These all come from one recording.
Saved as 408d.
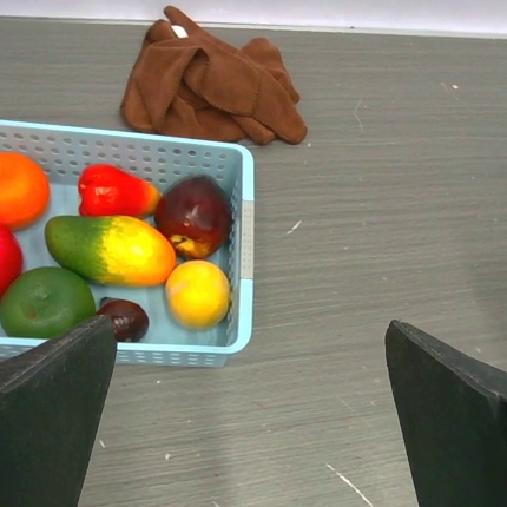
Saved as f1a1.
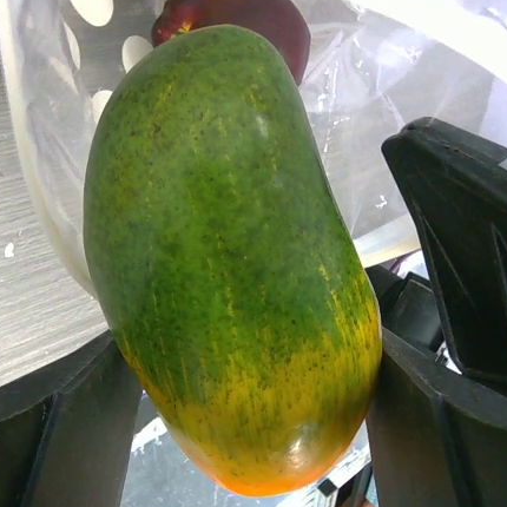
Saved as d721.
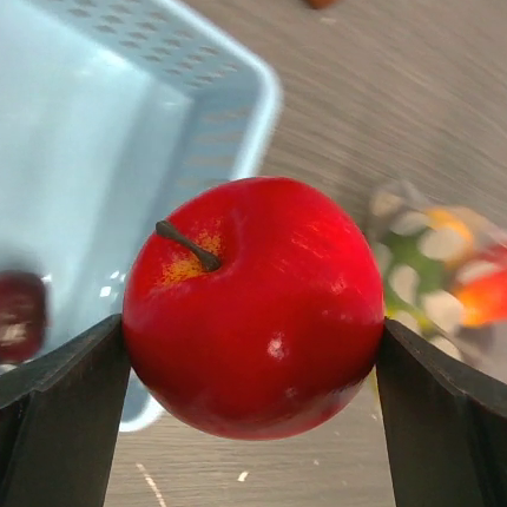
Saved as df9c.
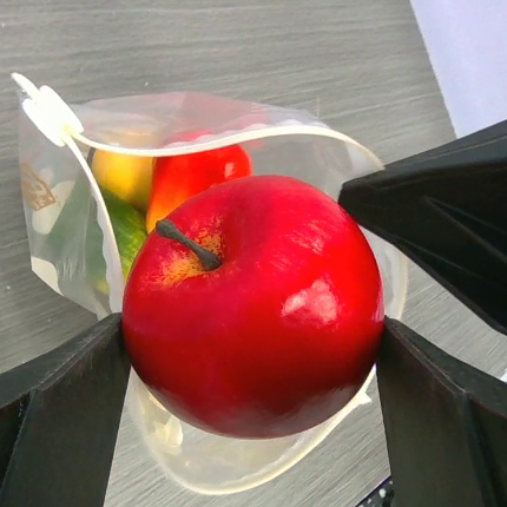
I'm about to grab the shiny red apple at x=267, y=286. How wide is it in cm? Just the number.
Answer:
7.1
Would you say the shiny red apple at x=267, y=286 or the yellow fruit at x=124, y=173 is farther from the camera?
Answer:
yellow fruit
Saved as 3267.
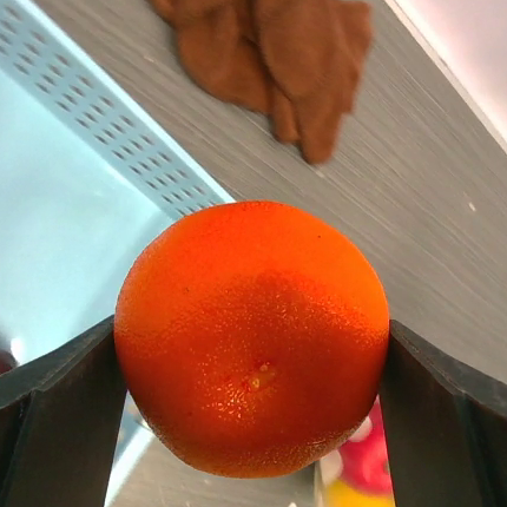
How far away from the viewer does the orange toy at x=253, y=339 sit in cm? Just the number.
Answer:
10.5
